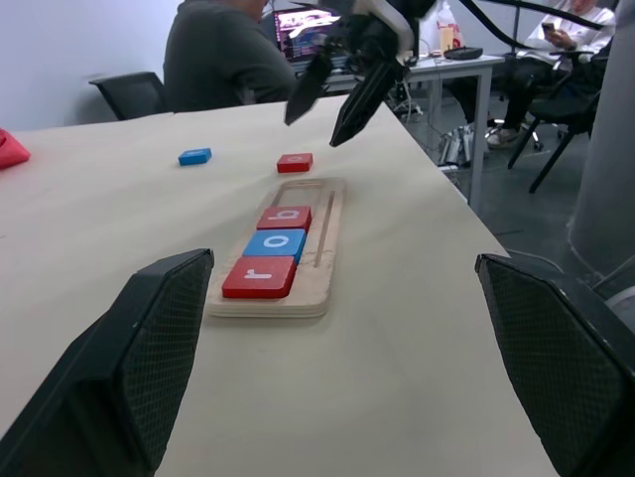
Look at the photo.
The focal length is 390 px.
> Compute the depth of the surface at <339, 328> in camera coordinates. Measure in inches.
6.7
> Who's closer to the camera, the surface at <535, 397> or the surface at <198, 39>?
surface at <535, 397>
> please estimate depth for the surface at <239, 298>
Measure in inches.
7.3
